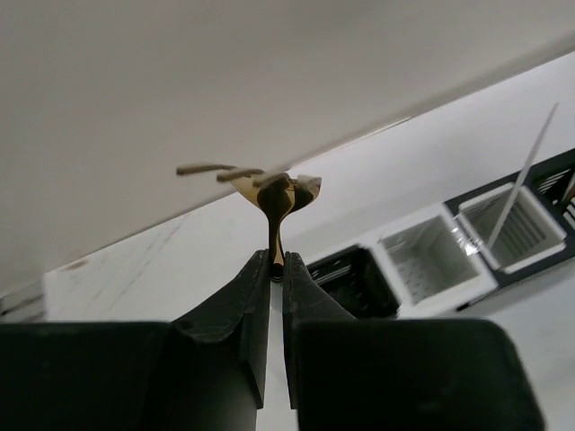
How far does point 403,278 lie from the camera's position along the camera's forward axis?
1.524 feet

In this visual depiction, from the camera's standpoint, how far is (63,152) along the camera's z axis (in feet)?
1.22

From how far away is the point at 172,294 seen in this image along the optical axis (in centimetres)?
51.0

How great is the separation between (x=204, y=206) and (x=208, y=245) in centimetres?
7.0

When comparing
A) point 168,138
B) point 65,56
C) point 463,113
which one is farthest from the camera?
point 463,113

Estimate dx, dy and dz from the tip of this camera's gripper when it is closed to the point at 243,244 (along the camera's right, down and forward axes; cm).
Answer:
(-6.4, 2.0, 38.2)

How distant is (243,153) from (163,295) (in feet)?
0.78

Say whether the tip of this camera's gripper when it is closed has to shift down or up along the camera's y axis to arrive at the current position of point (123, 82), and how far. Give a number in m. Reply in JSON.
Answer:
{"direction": "up", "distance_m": 0.149}

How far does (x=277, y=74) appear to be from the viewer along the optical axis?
408 millimetres

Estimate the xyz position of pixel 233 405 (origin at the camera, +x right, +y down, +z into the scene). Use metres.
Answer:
(-0.011, 0.035, 0.066)

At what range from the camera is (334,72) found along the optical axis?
443 millimetres

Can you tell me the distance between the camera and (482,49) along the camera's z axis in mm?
536

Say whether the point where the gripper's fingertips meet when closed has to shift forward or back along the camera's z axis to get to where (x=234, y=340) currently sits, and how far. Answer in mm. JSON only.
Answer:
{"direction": "back", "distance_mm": 88}

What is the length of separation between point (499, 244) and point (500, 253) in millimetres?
13

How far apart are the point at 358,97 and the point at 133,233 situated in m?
0.40

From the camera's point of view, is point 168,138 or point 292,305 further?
point 168,138

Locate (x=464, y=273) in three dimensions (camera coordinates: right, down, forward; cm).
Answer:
(18.9, 5.7, 37.7)

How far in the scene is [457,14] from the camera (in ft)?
1.48

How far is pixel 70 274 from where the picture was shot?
54.0cm

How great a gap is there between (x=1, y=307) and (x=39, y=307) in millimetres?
67

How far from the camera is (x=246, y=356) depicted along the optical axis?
70 millimetres

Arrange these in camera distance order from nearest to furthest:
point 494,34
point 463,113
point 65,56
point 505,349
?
point 505,349 → point 65,56 → point 494,34 → point 463,113

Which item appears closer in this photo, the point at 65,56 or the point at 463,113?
the point at 65,56

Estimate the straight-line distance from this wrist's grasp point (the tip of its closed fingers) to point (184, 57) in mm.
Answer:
276

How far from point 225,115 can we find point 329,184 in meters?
0.21

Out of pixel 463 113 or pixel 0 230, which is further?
pixel 463 113

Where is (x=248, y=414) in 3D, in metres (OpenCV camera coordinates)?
(-0.009, 0.042, 0.076)
